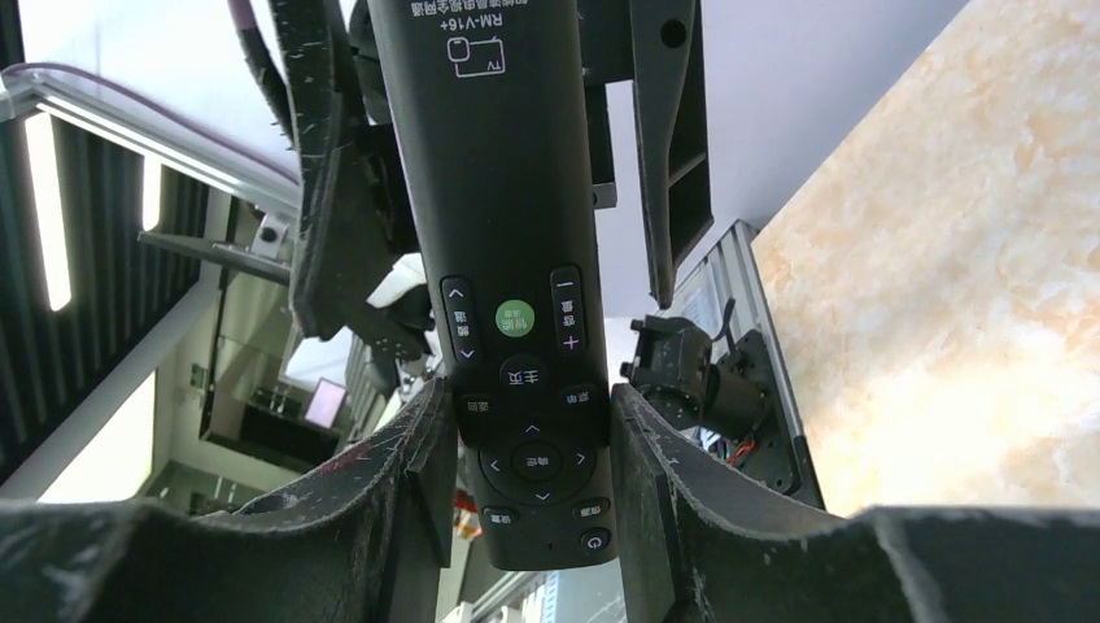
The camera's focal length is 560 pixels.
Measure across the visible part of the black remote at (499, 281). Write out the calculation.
True size ≈ 3.7 cm
Endpoints: (431, 287), (597, 273)
Size in pixels = sqrt((597 - 431)^2 + (287 - 273)^2) = 167 px
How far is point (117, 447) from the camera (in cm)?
365.6
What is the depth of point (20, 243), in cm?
260.4
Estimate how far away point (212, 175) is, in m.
0.77
